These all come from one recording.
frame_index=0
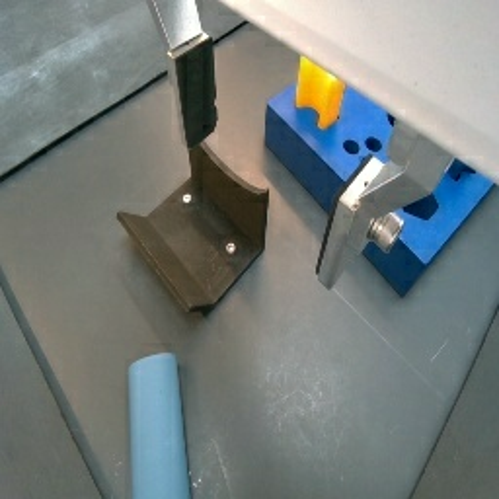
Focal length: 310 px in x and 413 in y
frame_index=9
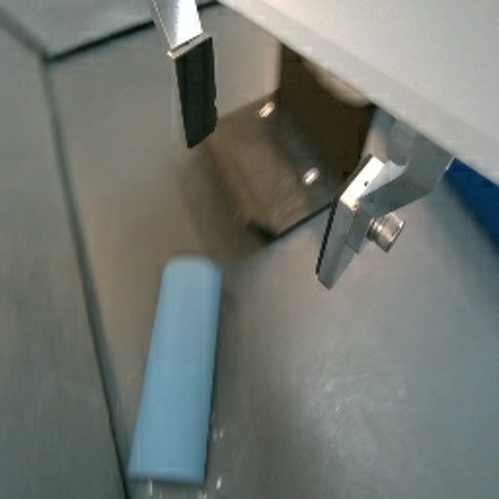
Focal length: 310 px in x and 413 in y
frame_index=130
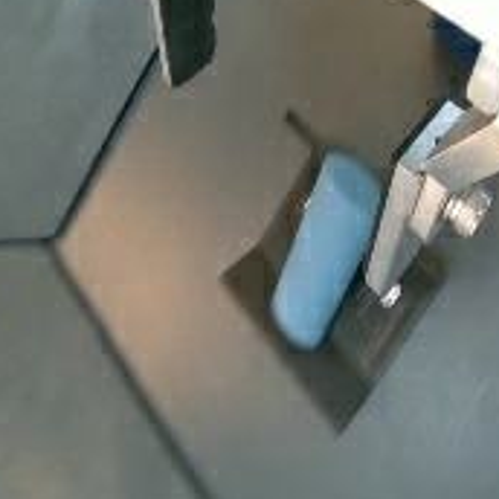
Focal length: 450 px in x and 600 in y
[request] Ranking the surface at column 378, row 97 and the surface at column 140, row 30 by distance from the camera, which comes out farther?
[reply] The surface at column 140, row 30.
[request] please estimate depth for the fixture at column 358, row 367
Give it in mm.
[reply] Approximately 324 mm.
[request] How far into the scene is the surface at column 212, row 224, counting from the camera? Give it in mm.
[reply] Approximately 385 mm.
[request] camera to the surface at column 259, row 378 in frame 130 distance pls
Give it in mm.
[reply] Approximately 362 mm.
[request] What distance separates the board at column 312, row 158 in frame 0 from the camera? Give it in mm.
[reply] Approximately 349 mm.
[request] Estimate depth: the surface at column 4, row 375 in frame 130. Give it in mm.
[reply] Approximately 390 mm.
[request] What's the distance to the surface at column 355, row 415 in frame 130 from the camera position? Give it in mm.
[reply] Approximately 330 mm.
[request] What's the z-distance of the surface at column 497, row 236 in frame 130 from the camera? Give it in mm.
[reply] Approximately 299 mm.
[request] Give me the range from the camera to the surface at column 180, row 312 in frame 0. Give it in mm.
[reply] Approximately 312 mm.
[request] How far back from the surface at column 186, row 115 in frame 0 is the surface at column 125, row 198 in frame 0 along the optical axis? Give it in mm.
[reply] Approximately 224 mm.
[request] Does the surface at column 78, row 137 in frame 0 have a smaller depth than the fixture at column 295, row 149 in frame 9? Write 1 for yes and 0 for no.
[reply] 0
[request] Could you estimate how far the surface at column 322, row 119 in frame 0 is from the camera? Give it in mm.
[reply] Approximately 351 mm.
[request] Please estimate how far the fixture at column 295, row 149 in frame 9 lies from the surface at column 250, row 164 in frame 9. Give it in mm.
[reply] Approximately 44 mm.
